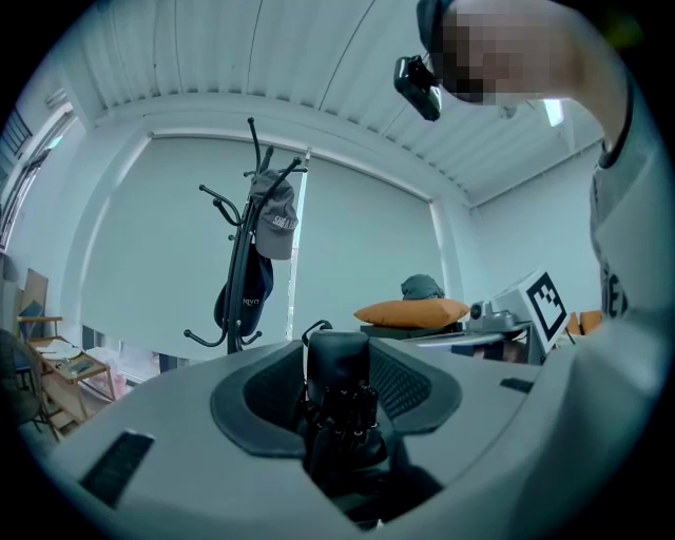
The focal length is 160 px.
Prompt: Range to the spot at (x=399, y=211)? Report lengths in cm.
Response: 166.0

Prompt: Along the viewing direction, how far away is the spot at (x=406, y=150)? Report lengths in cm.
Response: 159.5

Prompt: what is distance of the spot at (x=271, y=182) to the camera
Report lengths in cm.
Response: 41.9

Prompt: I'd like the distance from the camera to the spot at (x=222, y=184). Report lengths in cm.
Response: 98.8

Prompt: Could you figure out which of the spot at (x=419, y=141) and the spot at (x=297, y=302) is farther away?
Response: spot at (x=419, y=141)

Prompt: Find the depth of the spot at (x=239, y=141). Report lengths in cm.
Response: 111.5

